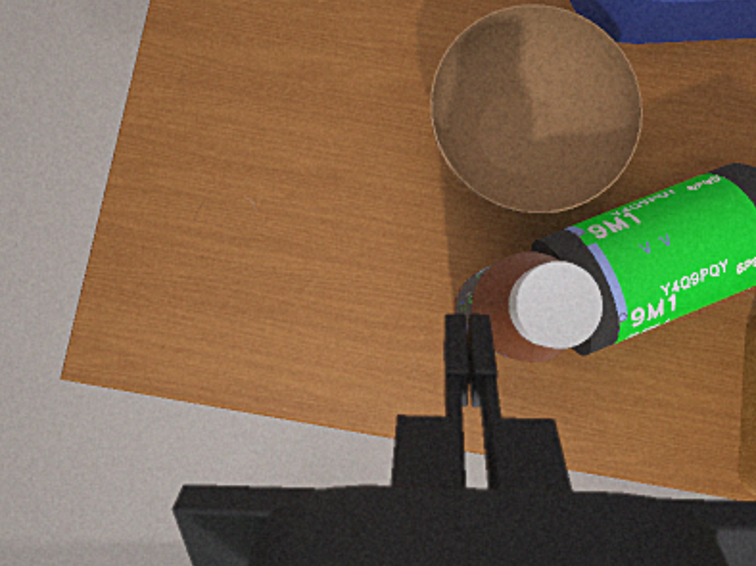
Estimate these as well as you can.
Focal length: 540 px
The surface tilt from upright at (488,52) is 39 degrees.
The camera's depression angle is 86 degrees.
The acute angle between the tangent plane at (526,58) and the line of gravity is 47 degrees.
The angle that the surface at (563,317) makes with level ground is 0 degrees.
